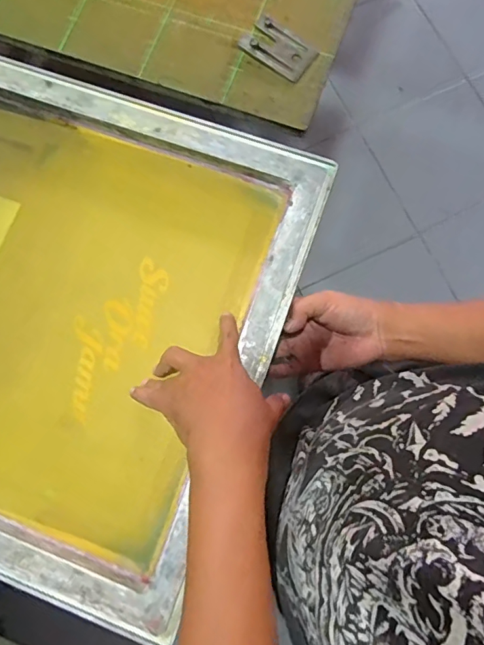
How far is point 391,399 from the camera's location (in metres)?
0.374

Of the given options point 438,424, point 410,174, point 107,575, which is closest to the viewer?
point 438,424

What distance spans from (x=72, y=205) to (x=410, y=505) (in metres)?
0.416

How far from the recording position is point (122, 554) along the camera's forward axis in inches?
17.62

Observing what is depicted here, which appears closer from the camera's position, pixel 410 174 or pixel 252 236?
pixel 252 236

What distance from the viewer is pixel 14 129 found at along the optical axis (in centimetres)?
50.4

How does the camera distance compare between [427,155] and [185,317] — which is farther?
[427,155]

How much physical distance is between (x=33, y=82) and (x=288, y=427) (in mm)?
470

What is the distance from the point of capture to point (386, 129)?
153.2cm

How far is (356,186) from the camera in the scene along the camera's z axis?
4.975 feet

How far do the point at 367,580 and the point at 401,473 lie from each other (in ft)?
0.201

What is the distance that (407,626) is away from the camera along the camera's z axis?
24.0cm

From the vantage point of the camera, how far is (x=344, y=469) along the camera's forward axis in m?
0.331

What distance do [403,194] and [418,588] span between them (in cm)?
143.9

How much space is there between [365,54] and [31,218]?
1425 mm

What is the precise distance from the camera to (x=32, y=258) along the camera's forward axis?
1.587 ft

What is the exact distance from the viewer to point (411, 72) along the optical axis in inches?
60.53

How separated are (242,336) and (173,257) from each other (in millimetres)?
114

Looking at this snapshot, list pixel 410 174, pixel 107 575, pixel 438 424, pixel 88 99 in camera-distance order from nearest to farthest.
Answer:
pixel 438 424
pixel 107 575
pixel 88 99
pixel 410 174

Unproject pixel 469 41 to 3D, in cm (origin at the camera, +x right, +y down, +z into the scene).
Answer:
(81.0, -100.7, 165.1)

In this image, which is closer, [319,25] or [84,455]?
[84,455]

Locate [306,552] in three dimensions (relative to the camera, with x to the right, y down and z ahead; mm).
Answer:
(43, 153, 330)

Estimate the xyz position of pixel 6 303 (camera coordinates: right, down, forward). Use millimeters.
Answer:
(-241, -21, 480)
